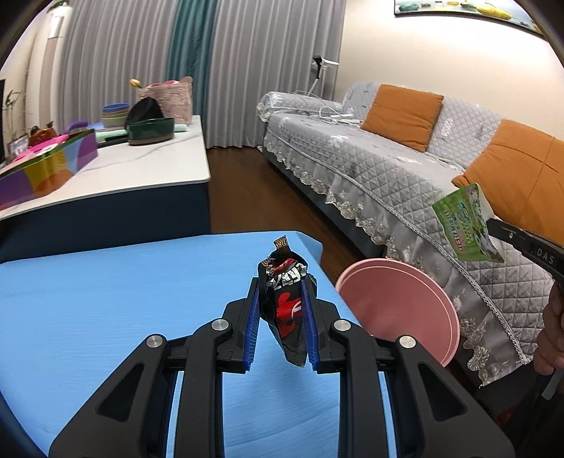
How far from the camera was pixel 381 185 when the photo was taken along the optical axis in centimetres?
63.1

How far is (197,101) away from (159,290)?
6.461 ft

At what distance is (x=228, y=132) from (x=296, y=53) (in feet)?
3.69

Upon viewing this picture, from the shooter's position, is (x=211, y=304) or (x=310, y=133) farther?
(x=310, y=133)

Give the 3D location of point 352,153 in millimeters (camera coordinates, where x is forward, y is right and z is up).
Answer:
(738, 258, 281)

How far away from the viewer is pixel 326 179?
910 millimetres

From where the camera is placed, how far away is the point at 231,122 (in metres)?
1.91

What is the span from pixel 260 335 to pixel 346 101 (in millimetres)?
1970

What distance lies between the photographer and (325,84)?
190.7cm

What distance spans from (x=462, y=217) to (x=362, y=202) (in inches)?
21.05

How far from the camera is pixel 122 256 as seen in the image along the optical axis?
264 mm

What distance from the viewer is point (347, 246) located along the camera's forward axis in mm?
900

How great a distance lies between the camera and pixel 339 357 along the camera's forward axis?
62mm

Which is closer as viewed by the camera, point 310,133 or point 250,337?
point 250,337

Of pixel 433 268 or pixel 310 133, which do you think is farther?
pixel 310 133

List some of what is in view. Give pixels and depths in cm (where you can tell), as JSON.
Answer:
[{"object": "bin", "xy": [398, 307], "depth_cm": 41.4}, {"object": "green packet", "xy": [465, 222]}, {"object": "blue table", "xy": [106, 299], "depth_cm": 20.0}, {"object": "white counter", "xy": [123, 172], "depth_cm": 28.9}, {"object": "colourful box", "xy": [46, 169]}]

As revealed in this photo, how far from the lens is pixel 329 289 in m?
0.28

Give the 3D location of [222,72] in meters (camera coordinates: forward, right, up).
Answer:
(1.575, -0.560, 1.462)
